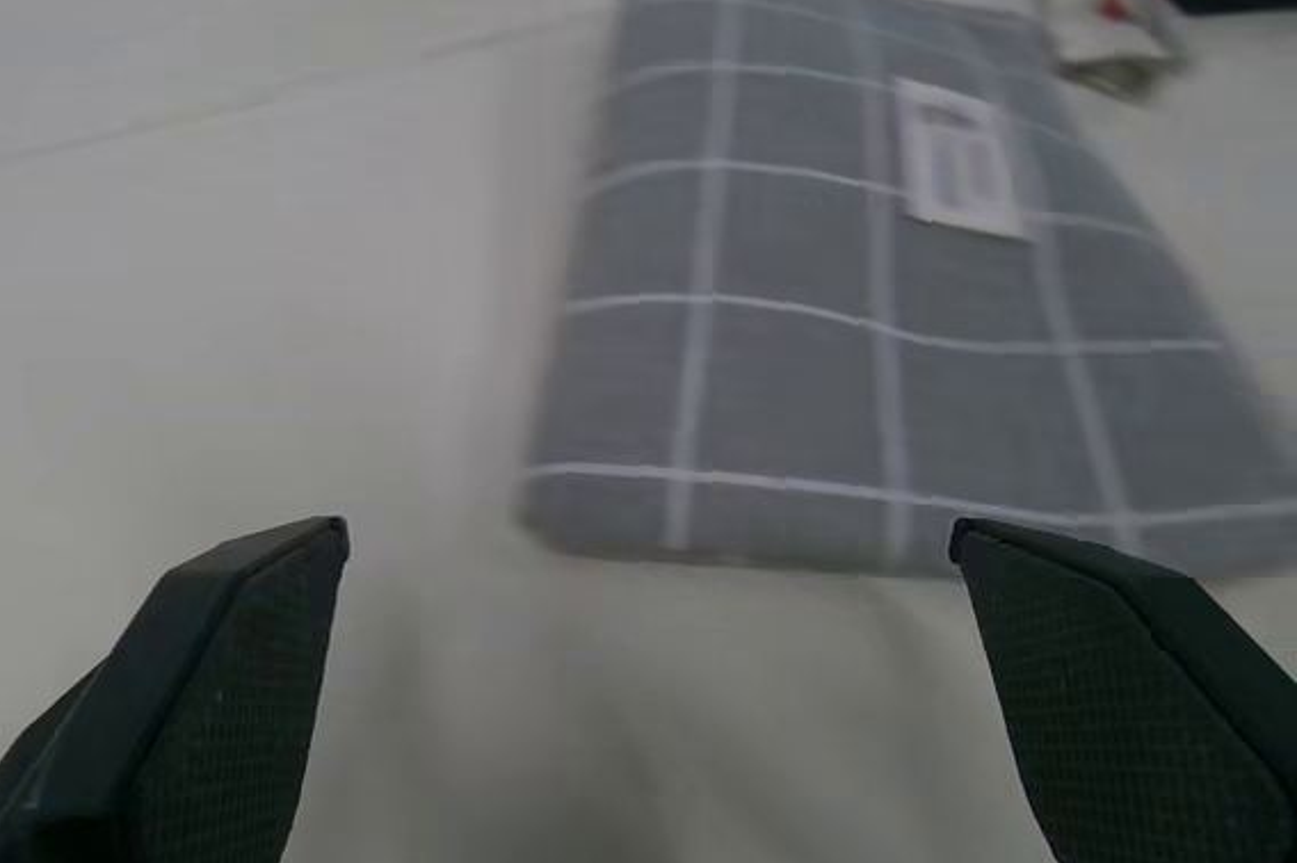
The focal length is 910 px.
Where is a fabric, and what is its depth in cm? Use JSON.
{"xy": [802, 375], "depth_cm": 15.7}
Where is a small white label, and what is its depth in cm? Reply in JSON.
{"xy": [955, 147], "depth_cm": 20.4}
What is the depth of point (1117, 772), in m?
0.071
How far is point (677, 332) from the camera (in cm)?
16.6
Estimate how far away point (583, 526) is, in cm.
14.2
